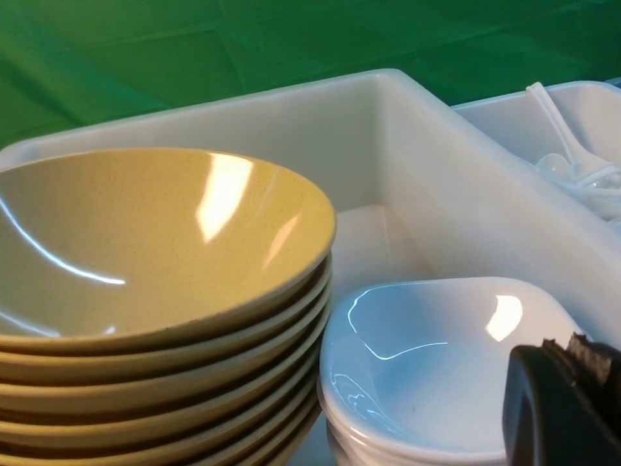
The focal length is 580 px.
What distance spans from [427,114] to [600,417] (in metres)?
0.475

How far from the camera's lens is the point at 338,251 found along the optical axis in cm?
64.6

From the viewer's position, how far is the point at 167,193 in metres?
0.437

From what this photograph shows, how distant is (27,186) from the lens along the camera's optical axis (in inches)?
15.93

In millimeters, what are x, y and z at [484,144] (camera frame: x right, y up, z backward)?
(133, 67, -441)

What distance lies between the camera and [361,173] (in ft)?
2.343

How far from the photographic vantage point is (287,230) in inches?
14.85

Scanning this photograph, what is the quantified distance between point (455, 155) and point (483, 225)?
72mm

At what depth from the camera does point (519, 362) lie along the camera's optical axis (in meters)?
0.110

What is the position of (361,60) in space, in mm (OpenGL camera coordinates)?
(60, 200, -679)

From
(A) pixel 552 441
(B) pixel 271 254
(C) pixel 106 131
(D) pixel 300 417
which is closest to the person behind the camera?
(A) pixel 552 441

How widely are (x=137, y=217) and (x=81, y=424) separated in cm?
21.0

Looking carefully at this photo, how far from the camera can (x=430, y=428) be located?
0.259m

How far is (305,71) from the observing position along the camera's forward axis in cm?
68.1

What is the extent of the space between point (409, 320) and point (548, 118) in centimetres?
48.3

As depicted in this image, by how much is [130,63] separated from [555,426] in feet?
2.138

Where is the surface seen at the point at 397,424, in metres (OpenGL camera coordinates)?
(0.039, -0.085, -0.258)

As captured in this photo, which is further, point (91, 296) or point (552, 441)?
point (91, 296)

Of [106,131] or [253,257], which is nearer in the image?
[253,257]

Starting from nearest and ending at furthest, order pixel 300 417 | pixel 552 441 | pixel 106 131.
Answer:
pixel 552 441 → pixel 300 417 → pixel 106 131

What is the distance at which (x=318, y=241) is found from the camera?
313 millimetres

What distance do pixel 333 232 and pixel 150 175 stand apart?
7.51 inches

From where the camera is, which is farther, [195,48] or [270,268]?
[195,48]
